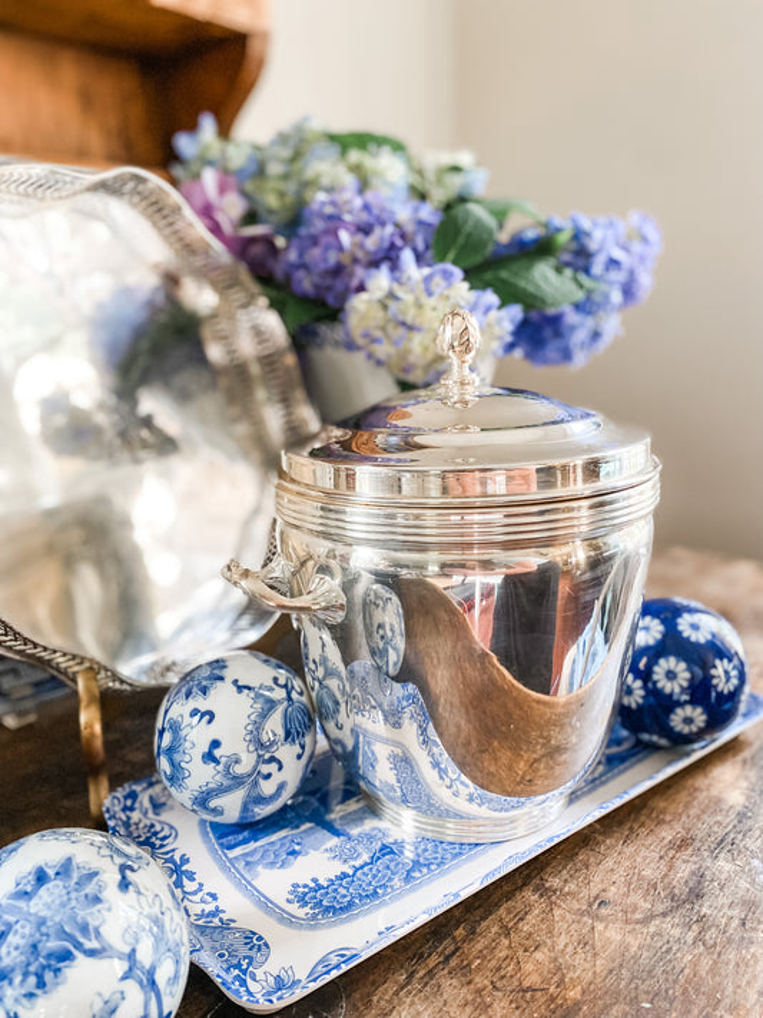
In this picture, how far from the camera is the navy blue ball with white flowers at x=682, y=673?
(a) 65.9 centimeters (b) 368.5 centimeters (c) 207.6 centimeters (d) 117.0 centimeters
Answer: a
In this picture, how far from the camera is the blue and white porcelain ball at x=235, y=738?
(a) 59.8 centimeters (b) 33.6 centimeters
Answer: a
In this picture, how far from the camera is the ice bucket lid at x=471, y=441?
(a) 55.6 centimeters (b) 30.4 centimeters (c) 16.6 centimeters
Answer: a
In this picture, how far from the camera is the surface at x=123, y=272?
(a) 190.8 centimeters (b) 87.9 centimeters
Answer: b
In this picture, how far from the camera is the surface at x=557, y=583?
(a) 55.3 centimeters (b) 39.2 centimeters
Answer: a
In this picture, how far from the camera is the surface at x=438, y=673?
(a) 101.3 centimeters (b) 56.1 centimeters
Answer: b
